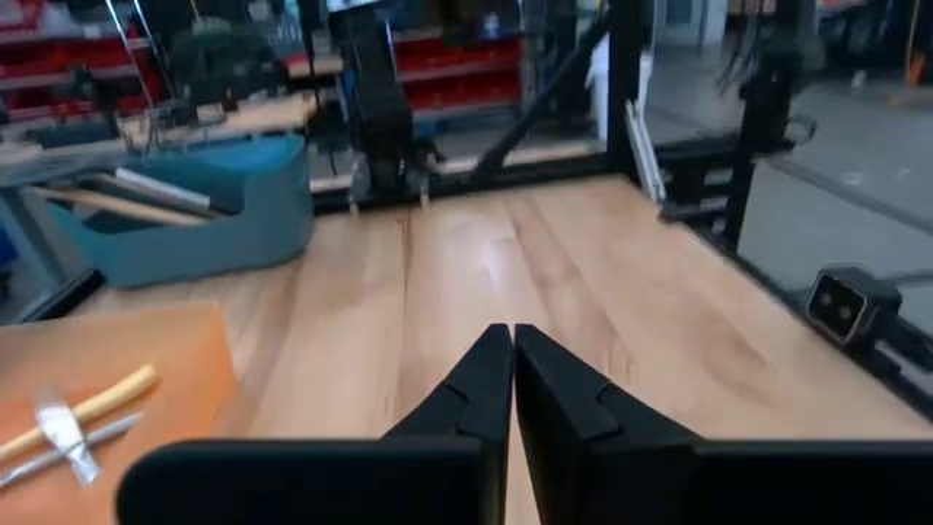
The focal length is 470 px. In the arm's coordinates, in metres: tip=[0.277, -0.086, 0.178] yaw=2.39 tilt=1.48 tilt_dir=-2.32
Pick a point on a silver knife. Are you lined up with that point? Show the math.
Silver knife: at (56, 417)
Where the gripper would land if it went straight down: below the picture
Error right in the picture ≈ -0.345 m
Error up in the picture ≈ 0.185 m
Picture right, in the arm's axes = (cos(yaw), sin(yaw)) = (cos(2.39), sin(2.39)) = (-0.731, 0.683)
Picture up, in the arm's axes = (-sin(yaw), cos(yaw)) = (-0.683, -0.731)
Move = error right × picture right + error up × picture up = -0.345 × (-0.731, 0.683) + 0.185 × (-0.683, -0.731) = (0.126, -0.371) m
Target = tip + move = (0.277, -0.086) + (0.126, -0.371) = (0.403, -0.457) m
Length of the move = √(0.126² + (-0.371)²) = 0.392 m
Lined up (within 0.02 m)? 0.392 ≥ 0.02, so no
